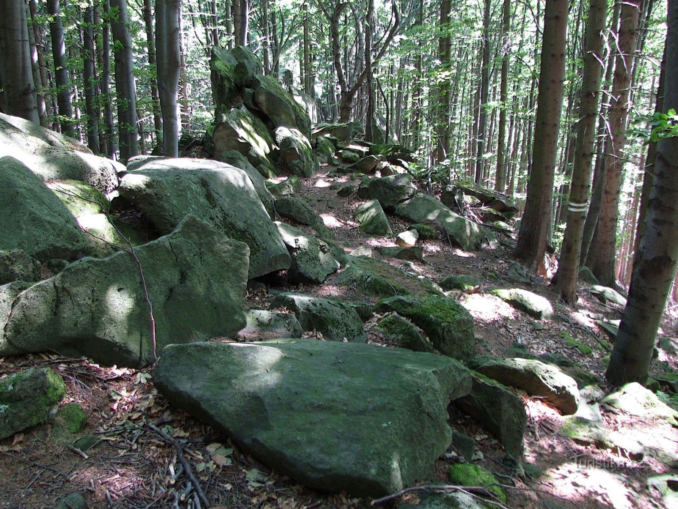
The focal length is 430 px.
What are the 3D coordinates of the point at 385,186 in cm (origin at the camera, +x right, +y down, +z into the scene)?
(123, -180, 1127)

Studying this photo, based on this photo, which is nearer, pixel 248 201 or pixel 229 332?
pixel 229 332

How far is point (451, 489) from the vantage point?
2.58 meters

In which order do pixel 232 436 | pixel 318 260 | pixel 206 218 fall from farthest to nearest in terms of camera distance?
pixel 318 260, pixel 206 218, pixel 232 436

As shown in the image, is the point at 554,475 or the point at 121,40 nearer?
the point at 554,475

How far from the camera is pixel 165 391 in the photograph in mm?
2707

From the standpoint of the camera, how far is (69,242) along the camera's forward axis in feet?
12.4

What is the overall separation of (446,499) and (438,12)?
21.5 meters

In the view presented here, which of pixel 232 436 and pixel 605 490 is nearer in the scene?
pixel 232 436

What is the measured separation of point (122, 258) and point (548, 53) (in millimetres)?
8788

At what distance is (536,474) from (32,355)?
388cm

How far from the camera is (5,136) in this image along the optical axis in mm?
4733

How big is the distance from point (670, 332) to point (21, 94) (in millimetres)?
13700

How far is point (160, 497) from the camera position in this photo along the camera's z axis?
2214 mm

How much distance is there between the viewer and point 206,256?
385 cm

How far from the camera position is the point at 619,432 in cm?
446

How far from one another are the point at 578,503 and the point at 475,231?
27.1ft

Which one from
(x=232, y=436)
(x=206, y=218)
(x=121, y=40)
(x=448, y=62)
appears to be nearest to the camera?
(x=232, y=436)

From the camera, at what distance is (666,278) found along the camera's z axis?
492 cm

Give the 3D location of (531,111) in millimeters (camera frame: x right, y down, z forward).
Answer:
(4986, -3703, 10998)

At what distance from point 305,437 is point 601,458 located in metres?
3.21

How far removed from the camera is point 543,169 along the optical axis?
29.7 feet

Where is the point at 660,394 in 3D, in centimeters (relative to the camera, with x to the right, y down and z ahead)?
(413, 179, 555)
